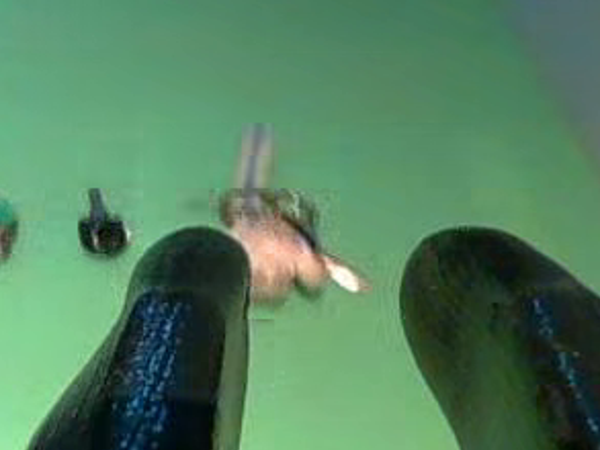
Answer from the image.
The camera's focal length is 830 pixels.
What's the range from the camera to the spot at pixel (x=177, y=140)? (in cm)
38.5 cm.
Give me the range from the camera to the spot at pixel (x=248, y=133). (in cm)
40.1 cm.
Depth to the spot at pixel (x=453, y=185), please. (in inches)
16.6 in.
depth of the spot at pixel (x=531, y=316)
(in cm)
7.6 cm.
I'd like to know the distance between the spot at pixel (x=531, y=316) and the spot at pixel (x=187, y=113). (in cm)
33.8 cm.
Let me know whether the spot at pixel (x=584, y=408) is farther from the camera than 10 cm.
No.
